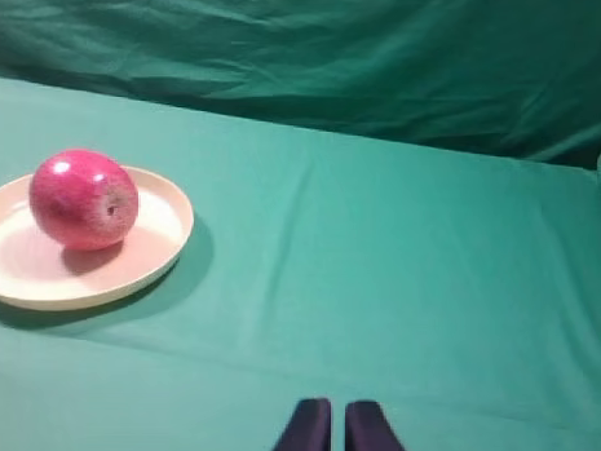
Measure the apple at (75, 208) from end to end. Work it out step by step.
Real size: about 7.8 cm
Endpoints: (52, 238), (114, 160)
Apparent size = sqrt((114 - 52)^2 + (238 - 160)^2) = 100 px
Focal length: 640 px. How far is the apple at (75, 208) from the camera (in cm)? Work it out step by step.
Distance from the camera = focal length * real size / apparent size = 640 * 7.8 / 100 = 49.9 cm
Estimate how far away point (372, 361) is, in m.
0.472
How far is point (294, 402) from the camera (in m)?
0.439
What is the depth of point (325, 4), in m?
0.685
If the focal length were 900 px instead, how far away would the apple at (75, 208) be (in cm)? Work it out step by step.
Distance from the camera = focal length * real size / apparent size = 900 * 7.8 / 100 = 70.2 cm
